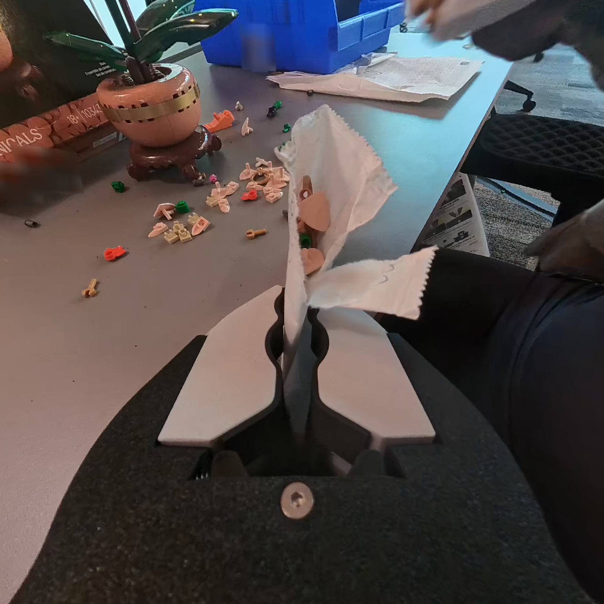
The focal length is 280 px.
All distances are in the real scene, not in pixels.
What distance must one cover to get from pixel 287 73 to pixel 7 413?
50.4 cm

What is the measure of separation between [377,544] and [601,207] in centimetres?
30.3

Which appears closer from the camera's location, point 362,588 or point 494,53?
point 362,588

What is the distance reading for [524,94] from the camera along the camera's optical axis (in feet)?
6.079

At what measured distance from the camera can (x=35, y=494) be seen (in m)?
0.116

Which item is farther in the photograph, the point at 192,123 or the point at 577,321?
the point at 192,123

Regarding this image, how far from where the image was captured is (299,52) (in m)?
0.410

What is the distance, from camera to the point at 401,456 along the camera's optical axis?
60 millimetres

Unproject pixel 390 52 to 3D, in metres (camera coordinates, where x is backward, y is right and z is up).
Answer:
(-0.464, 0.143, 0.404)

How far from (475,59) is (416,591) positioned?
1.952 ft

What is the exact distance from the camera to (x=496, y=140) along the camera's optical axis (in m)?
0.356

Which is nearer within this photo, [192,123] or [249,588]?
[249,588]

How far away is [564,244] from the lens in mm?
259

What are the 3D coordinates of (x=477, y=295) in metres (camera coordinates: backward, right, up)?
(-0.306, 0.190, 0.006)

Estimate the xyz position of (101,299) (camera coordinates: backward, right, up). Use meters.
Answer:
(-0.184, -0.134, 0.001)

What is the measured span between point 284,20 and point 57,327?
0.471m

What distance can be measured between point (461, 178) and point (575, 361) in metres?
0.601

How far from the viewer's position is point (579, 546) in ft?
0.496

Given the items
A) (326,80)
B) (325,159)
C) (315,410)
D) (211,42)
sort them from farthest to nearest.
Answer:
(211,42) > (326,80) > (325,159) > (315,410)

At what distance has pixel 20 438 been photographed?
0.430ft

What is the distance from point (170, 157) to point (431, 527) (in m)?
0.299

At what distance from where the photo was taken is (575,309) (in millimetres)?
220

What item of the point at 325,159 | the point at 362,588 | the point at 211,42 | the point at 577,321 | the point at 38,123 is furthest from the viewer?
the point at 211,42
